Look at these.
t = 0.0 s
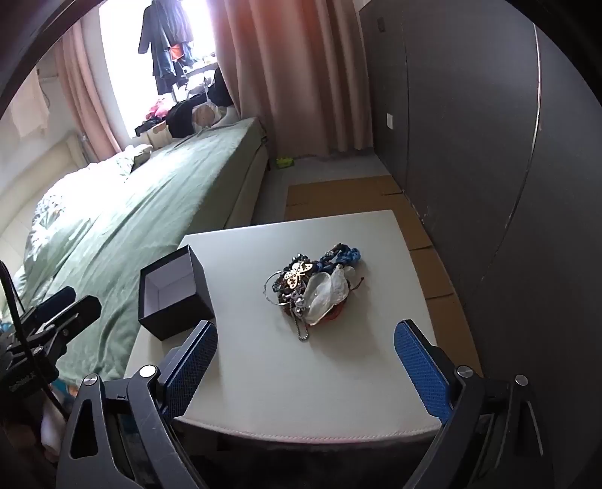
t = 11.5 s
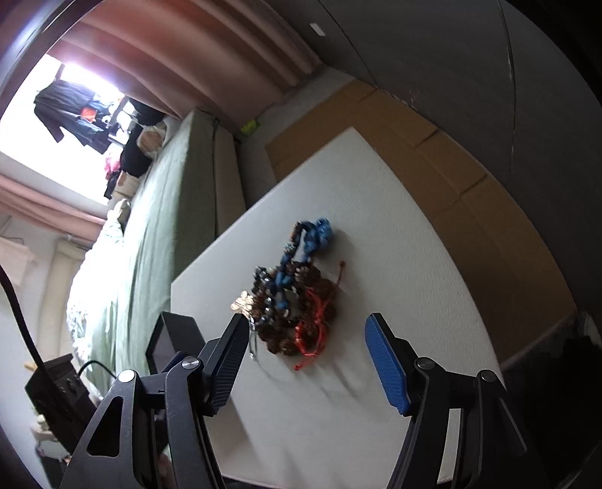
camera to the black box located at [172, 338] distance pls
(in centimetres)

25.7 centimeters

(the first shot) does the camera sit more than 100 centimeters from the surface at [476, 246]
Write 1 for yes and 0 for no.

0

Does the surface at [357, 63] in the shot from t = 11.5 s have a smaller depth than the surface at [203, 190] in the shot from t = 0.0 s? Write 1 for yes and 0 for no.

0

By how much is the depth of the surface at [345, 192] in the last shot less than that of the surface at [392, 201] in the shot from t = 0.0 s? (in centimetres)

92.1 centimeters

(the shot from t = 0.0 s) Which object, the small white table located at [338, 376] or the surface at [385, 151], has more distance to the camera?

the surface at [385, 151]

